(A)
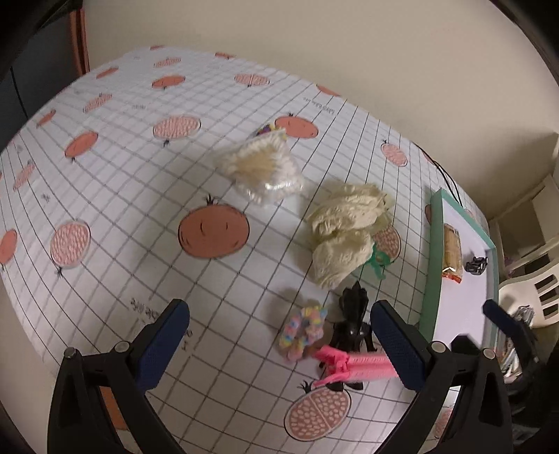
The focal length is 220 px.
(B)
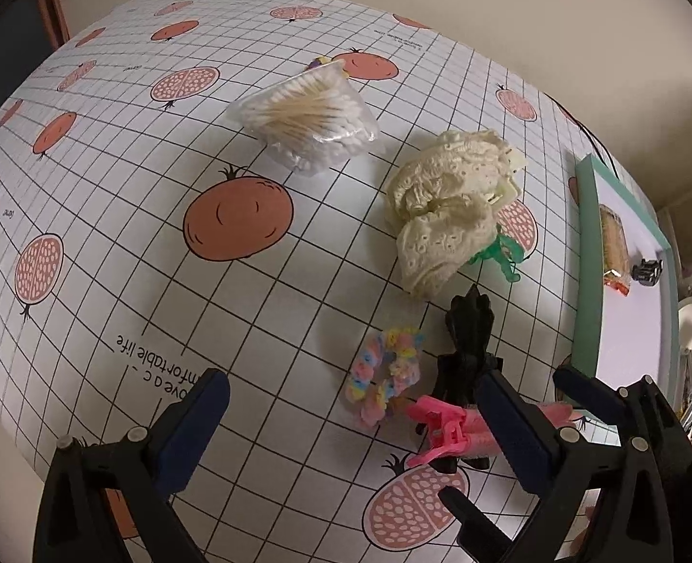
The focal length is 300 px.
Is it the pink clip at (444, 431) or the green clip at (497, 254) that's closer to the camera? pink clip
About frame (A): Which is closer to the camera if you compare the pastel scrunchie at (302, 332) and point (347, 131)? pastel scrunchie at (302, 332)
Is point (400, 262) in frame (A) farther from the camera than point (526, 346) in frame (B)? yep
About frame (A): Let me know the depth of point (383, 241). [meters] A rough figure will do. 0.25
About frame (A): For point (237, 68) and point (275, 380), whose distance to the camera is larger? point (237, 68)
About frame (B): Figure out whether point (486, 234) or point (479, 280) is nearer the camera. point (486, 234)
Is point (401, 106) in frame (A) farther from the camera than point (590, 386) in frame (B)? yep
